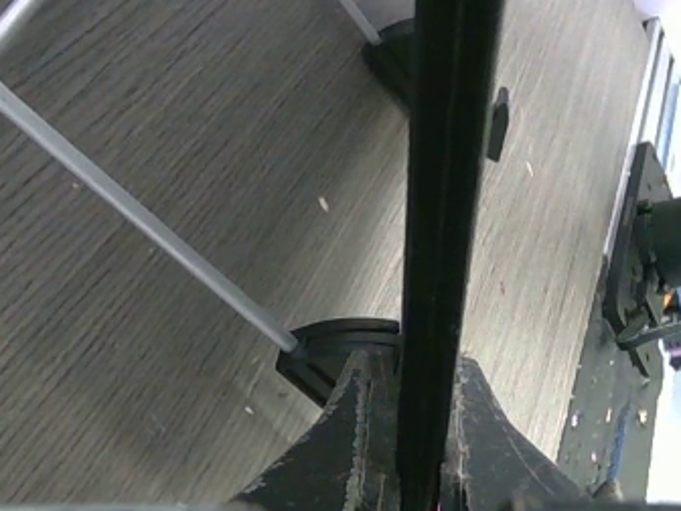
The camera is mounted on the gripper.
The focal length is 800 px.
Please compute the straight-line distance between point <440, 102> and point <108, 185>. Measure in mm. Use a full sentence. A straight line from point <440, 102> to point <108, 185> would be 160 millimeters long.
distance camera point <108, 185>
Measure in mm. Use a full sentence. From the look of it, point <108, 185> is 209 millimeters from the camera.
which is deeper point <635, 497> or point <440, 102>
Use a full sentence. Of point <635, 497> and point <440, 102>, the camera is farther from point <635, 497>.
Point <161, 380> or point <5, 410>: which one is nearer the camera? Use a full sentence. Between point <161, 380> and point <5, 410>, the lens is nearest to point <5, 410>.
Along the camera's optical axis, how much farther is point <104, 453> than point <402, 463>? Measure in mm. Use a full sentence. The depth of point <104, 453> minus the depth of point <402, 463> comes out to 98 millimeters.
